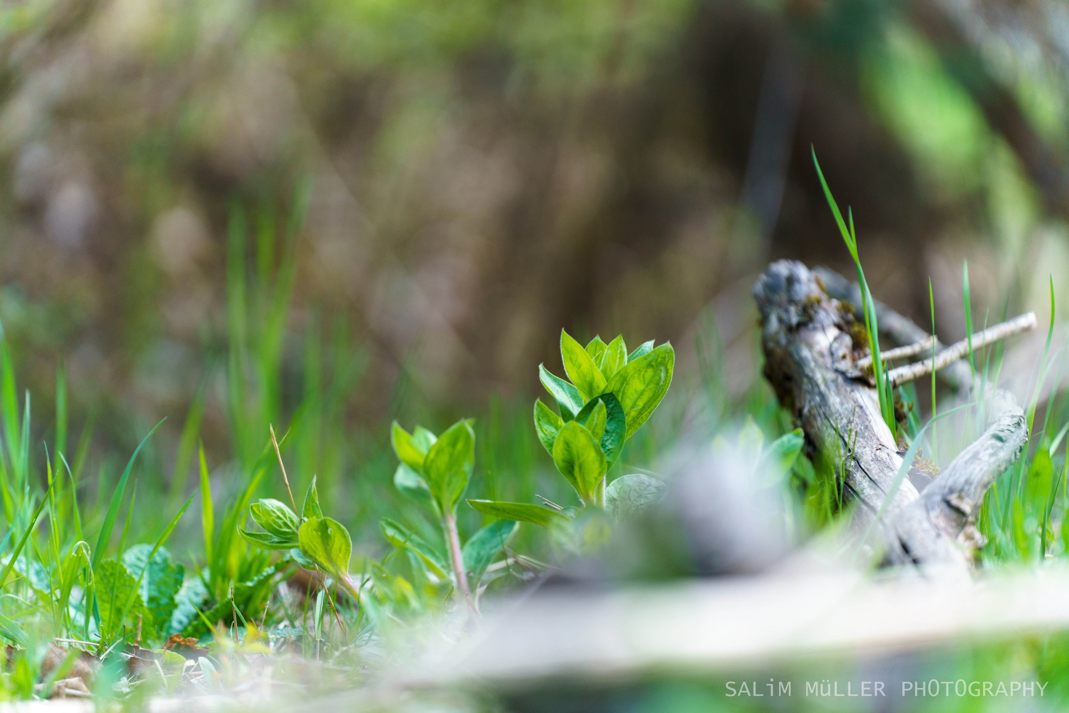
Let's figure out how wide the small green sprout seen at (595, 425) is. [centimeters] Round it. About 6 centimeters
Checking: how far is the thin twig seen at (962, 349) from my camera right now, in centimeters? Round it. About 36 centimeters
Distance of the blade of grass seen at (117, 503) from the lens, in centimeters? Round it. About 33 centimeters
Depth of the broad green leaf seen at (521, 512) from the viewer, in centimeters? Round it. About 29 centimeters
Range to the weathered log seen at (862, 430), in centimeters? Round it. About 32 centimeters
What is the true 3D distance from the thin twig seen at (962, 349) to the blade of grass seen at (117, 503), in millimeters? About 366 millimeters
